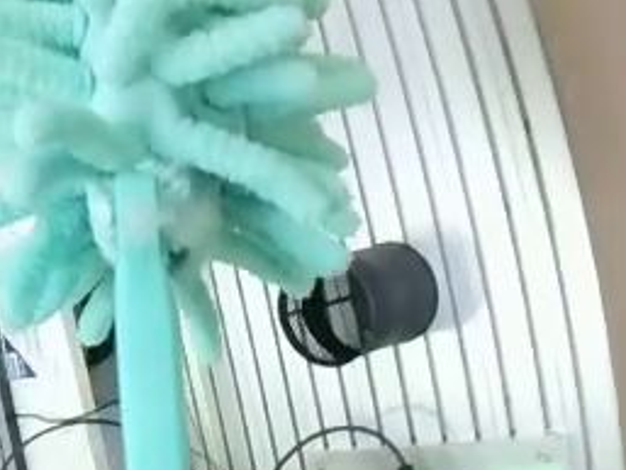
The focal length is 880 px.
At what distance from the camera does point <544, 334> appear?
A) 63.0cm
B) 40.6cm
A

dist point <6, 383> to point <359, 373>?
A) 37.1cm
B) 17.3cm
A

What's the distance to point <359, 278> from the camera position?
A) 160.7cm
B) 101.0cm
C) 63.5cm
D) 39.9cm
C

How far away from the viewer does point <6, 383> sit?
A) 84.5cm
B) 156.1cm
A

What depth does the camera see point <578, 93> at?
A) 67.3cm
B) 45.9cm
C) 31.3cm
B

